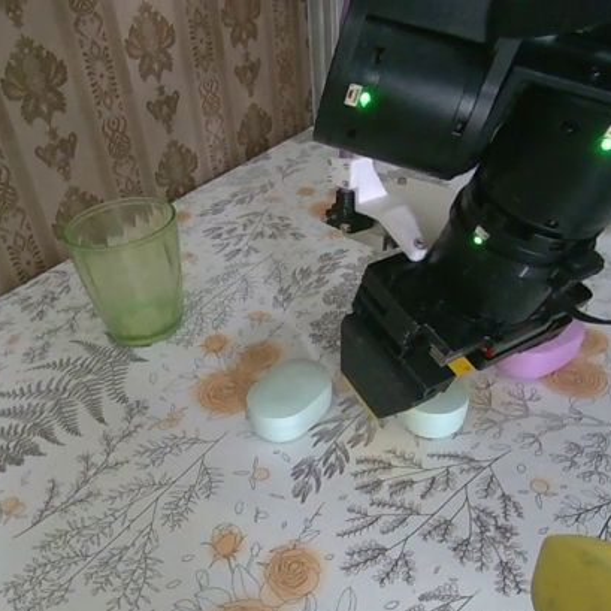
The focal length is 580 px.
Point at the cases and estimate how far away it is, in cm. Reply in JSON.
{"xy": [289, 401], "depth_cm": 34.6}
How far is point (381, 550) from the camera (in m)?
0.289
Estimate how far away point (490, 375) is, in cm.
37.5
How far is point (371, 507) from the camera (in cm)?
31.0
